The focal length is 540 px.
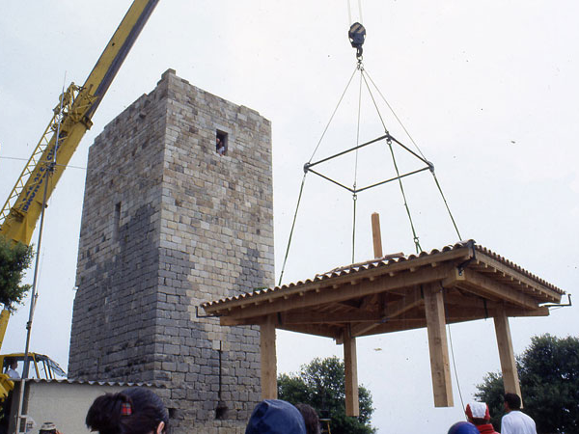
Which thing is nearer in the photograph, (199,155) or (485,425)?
(485,425)

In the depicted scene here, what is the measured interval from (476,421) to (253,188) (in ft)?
35.1

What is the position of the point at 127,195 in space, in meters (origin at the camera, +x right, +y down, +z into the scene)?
(-4.00, -0.54, 13.39)

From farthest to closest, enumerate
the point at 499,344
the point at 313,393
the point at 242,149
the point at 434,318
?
the point at 313,393, the point at 242,149, the point at 499,344, the point at 434,318

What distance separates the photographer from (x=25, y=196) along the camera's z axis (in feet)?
45.1

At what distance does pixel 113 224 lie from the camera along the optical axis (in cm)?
1369

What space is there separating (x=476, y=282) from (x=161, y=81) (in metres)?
9.65

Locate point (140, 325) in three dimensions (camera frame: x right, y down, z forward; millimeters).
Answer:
(-3164, 2303, 11480)

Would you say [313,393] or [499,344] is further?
[313,393]

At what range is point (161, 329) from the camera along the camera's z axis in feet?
36.5

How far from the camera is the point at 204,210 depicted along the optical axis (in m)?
12.8

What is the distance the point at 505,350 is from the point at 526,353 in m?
14.8

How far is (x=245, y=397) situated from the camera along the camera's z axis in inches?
471

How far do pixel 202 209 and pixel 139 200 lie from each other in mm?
1521

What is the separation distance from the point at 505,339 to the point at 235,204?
24.5 feet

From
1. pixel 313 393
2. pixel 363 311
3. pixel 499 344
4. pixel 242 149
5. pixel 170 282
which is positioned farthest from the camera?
pixel 313 393

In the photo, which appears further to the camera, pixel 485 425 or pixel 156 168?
pixel 156 168

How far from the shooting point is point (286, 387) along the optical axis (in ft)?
74.8

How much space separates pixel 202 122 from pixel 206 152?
842mm

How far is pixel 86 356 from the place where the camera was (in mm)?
13166

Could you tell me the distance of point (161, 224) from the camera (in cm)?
1188

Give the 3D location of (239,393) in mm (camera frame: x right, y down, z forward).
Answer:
(-1094, 3894, 11895)

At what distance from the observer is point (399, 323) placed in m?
9.61
